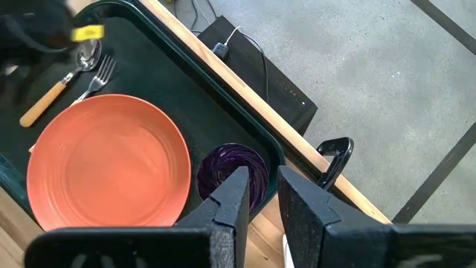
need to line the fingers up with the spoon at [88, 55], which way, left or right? left
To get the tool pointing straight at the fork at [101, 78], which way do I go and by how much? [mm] left 257 mm, up 0 mm
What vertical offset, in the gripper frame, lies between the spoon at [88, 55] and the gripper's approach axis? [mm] up 38 mm
